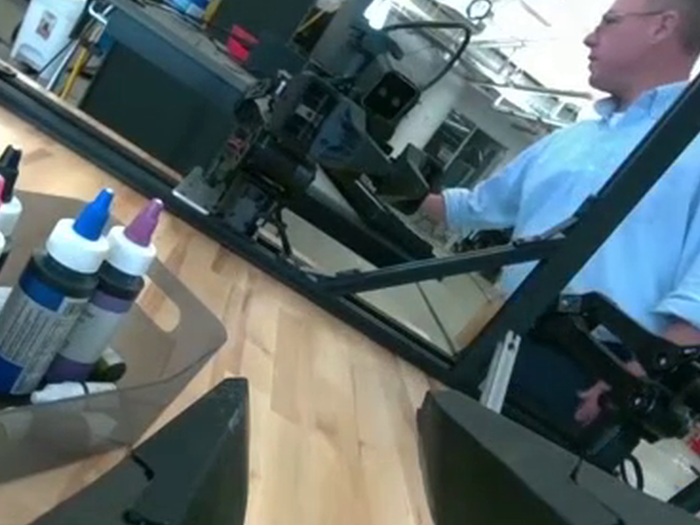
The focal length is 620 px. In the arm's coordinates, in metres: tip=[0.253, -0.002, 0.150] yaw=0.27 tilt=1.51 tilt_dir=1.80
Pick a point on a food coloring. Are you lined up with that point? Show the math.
Food coloring: at (31, 305)
Going straight down, the gripper lands: below the picture
Offset right in the picture ≈ -0.072 m
Offset up in the picture ≈ 0.143 m
Picture right, in the arm's axes = (cos(yaw), sin(yaw)) = (cos(0.27), sin(0.27)) = (0.964, 0.267)
Picture up, in the arm's axes = (-sin(yaw), cos(yaw)) = (-0.267, 0.964)
Move = offset right × picture right + offset up × picture up = -0.072 × (0.964, 0.267) + 0.143 × (-0.267, 0.964) = (-0.108, 0.119) m
Goal = tip + move = (0.253, -0.002) + (-0.108, 0.119) = (0.145, 0.117) m
Length of the move = √((-0.108)² + 0.119²) = 0.161 m
Lined up (within 0.02 m)? 0.161 ≥ 0.02, so no
